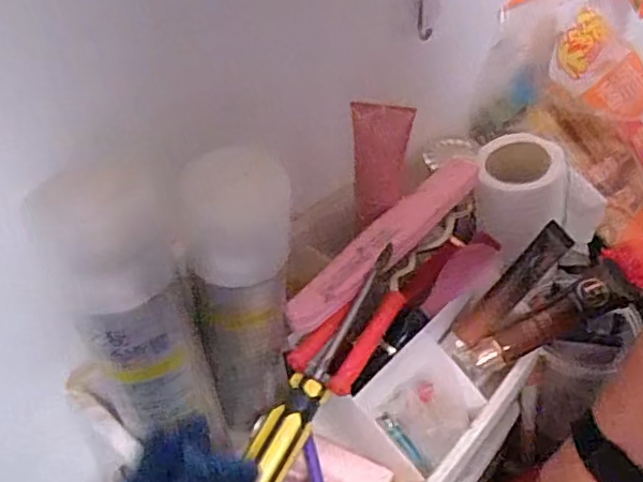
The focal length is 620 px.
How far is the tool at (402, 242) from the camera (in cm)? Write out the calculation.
Edges: (287, 324), (477, 167)
True size across the view ≈ 15.4 cm
Apparent size = √((477 - 287)² + (324 - 167)²) = 246 px
Distance from the camera = focal length × true size / apparent size = 620 × 15.4 / 246 = 38.8 cm
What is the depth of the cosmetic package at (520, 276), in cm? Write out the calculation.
Edges: (564, 231), (461, 342)
True size across the view ≈ 9.3 cm
Apparent size = √((564 - 461)² + (342 - 231)²) = 151 px
Distance from the camera = focal length × true size / apparent size = 620 × 9.3 / 151 = 38.2 cm
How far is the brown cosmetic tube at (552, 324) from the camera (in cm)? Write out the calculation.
Edges: (478, 372), (624, 275)
True size across the view ≈ 10.7 cm
Apparent size = √((624 - 478)² + (372 - 275)²) = 175 px
Distance from the camera = focal length × true size / apparent size = 620 × 10.7 / 175 = 37.9 cm
